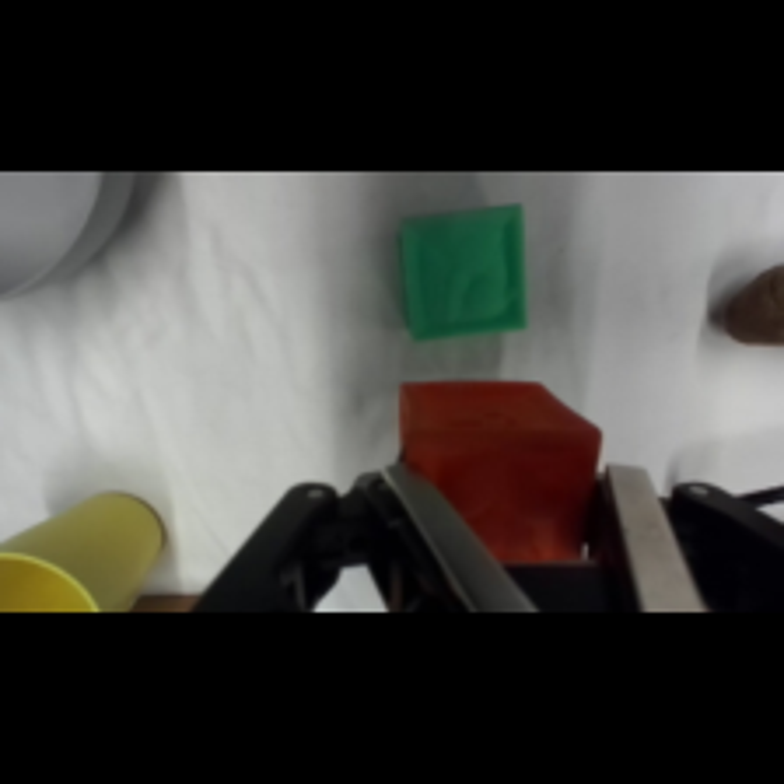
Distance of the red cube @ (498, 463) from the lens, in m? 0.114m.
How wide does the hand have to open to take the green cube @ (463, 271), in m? 0.055m.
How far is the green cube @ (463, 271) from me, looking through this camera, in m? 0.190m.
